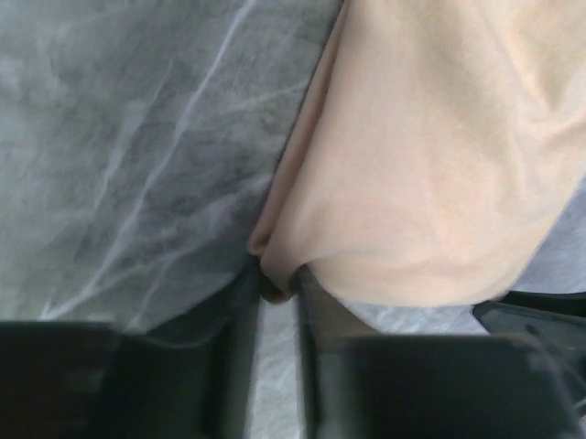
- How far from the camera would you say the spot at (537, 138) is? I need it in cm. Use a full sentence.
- In this image, the depth of the spot at (537, 138) is roughly 19.1 centimeters.
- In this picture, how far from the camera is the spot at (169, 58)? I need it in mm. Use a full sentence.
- From the lens, the spot at (169, 58) is about 96 millimeters away.
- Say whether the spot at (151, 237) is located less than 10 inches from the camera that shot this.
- Yes
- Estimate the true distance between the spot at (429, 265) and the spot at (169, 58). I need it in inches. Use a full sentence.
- The distance separating the spot at (429, 265) and the spot at (169, 58) is roughly 6.3 inches.
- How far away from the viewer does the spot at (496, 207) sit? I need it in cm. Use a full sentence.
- The camera is separated from the spot at (496, 207) by 19.7 centimeters.
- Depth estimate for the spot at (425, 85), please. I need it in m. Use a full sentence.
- The camera sees the spot at (425, 85) at a depth of 0.138 meters.
